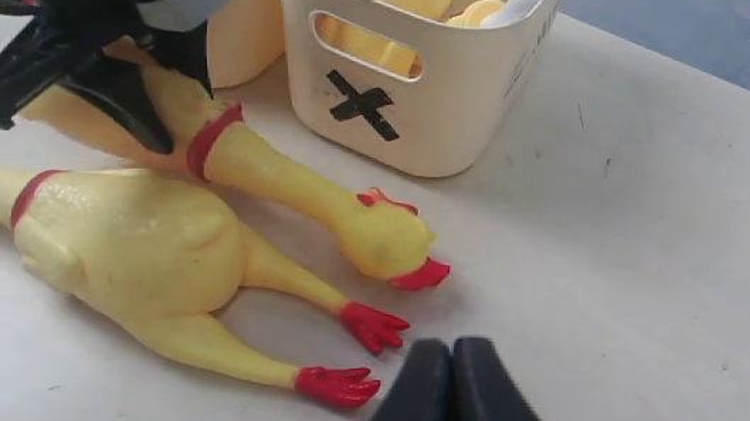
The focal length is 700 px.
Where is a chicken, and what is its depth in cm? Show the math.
Position in the image: (143, 245)
Endpoints: (147, 345), (232, 210)
Apparent size = sqrt((232 - 147)^2 + (345 - 210)^2) = 160 px
Physical size: about 8.4 cm
Depth = focal length * physical size / apparent size = 700 * 8.4 / 160 = 36.8 cm
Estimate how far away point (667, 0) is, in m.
0.790
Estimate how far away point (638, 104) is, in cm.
63.0
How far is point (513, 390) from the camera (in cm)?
9.5
